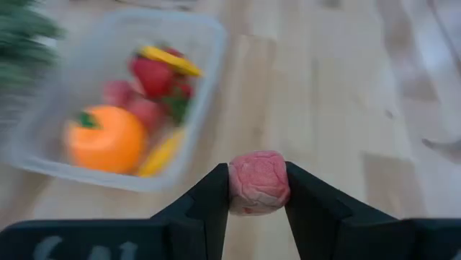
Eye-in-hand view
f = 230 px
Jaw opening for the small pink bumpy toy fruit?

2.3 centimeters

